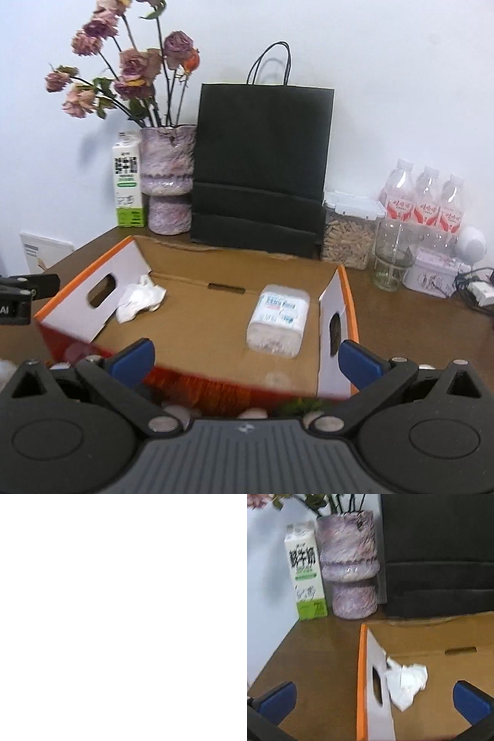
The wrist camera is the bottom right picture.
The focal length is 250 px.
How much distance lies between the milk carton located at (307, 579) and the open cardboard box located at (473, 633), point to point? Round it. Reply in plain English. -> Straight-line distance, the milk carton located at (307, 579) to the open cardboard box located at (473, 633): 38 centimetres.
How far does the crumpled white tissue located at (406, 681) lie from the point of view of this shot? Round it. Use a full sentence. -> The camera is separated from the crumpled white tissue located at (406, 681) by 33 centimetres.
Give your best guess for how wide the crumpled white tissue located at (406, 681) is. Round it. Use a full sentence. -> Edge to edge, the crumpled white tissue located at (406, 681) spans 5 centimetres.
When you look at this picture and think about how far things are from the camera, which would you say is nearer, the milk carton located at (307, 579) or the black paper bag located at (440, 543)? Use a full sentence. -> Of the milk carton located at (307, 579) and the black paper bag located at (440, 543), nearest the camera position is the black paper bag.
